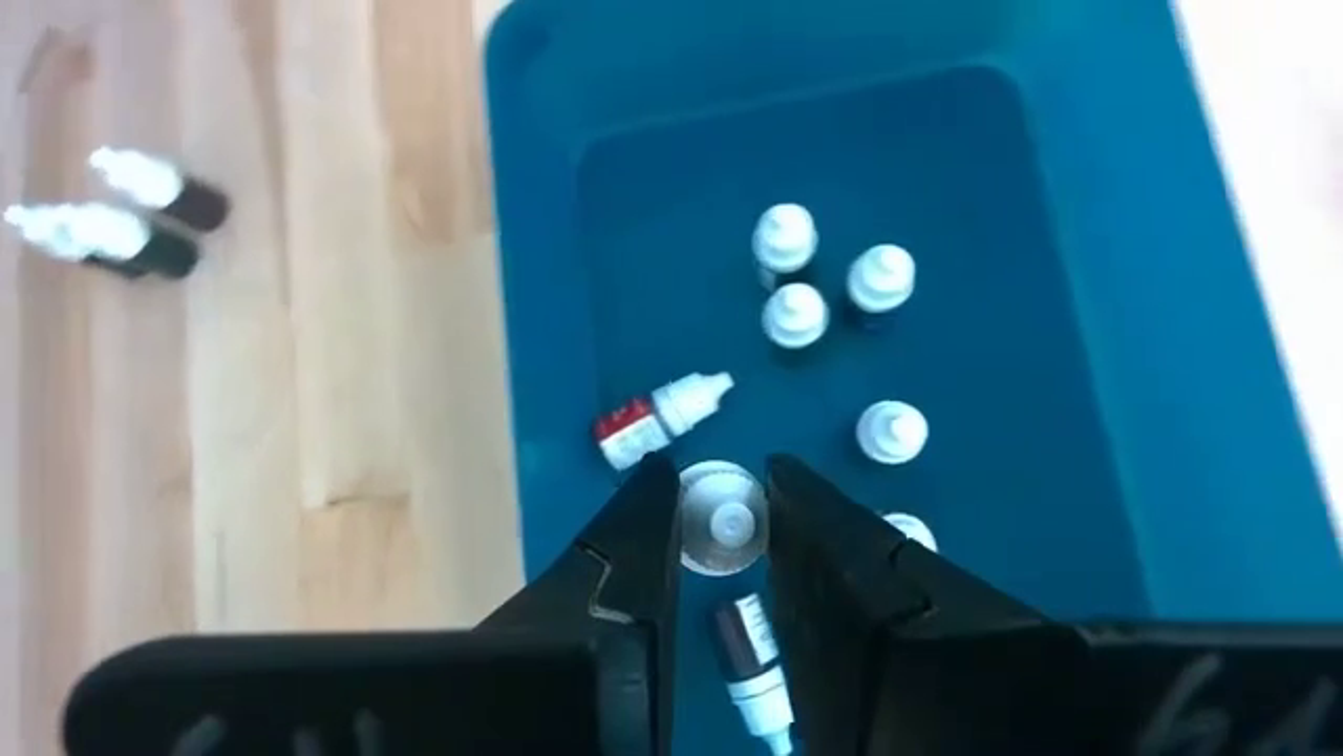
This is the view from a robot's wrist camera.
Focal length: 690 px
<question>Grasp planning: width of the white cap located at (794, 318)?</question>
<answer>0.019 m</answer>
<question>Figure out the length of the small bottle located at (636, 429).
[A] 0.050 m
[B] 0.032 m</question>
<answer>[A] 0.050 m</answer>
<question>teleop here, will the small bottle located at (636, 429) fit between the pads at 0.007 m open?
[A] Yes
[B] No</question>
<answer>[B] No</answer>
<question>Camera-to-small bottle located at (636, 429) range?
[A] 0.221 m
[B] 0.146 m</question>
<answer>[A] 0.221 m</answer>
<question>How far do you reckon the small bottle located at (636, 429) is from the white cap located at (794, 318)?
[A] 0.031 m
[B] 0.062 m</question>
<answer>[B] 0.062 m</answer>
